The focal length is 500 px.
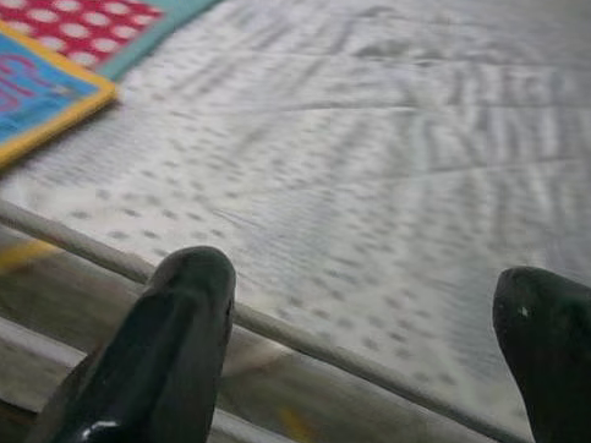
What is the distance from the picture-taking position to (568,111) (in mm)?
618

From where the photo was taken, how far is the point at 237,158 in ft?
1.252

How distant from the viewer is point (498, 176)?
18.31 inches

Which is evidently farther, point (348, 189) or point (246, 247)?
point (348, 189)

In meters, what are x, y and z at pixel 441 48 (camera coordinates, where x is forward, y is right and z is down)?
(0.633, 0.188, -0.222)

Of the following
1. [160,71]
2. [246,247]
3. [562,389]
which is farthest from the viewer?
[160,71]

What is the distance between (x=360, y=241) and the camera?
356 mm

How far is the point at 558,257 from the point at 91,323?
364mm

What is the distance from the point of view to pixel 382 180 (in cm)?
41.1

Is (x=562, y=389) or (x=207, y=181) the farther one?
(x=207, y=181)

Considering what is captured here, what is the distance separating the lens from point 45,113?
0.342m

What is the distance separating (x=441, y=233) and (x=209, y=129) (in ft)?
0.654

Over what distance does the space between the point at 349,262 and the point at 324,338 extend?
6.5 cm

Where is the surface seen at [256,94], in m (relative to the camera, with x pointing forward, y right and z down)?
(0.446, -0.033, -0.111)

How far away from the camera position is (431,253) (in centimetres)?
36.6

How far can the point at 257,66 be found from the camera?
477mm

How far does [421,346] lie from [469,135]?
0.916 ft

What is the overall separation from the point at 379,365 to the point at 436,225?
0.145 meters

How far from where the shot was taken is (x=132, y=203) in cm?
32.4

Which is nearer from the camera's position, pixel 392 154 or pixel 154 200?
pixel 154 200

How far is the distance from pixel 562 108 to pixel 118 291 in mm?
585

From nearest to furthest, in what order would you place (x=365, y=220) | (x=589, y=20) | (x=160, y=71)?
(x=365, y=220)
(x=160, y=71)
(x=589, y=20)

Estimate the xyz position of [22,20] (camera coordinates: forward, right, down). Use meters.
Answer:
(0.420, -0.216, -0.160)
